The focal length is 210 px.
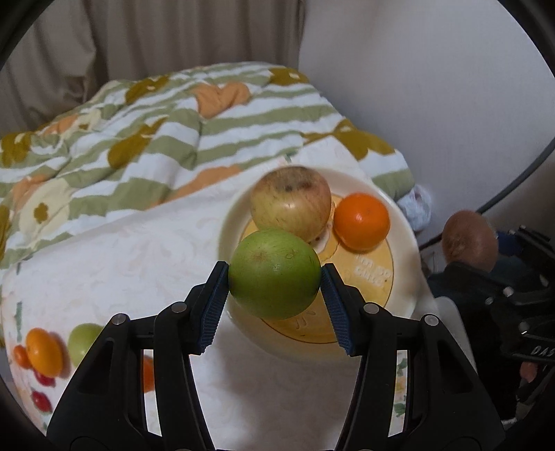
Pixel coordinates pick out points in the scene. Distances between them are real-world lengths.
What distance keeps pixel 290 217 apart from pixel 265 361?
127mm

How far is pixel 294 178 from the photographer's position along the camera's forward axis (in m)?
0.174

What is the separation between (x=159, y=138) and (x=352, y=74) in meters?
0.777

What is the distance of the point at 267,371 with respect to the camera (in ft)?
0.482

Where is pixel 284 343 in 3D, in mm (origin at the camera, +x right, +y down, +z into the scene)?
(6, 103, 145)

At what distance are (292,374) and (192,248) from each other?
0.154m

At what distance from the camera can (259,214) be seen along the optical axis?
17.1 centimetres

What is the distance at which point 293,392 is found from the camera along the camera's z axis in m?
0.137

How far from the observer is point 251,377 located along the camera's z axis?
0.142 meters

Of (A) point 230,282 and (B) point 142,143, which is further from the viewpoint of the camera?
(B) point 142,143

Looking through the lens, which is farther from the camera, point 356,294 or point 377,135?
point 377,135

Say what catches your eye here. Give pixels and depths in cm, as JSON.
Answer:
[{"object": "plate", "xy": [402, 221], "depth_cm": 20.2}]

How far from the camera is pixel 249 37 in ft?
3.047

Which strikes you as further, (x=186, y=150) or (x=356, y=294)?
(x=186, y=150)

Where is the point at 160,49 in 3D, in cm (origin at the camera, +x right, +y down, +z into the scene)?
(-62.7, -88.0, 77.3)

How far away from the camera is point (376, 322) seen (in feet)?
0.215

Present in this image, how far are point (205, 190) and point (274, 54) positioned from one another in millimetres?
1243

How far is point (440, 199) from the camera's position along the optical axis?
55.7 centimetres
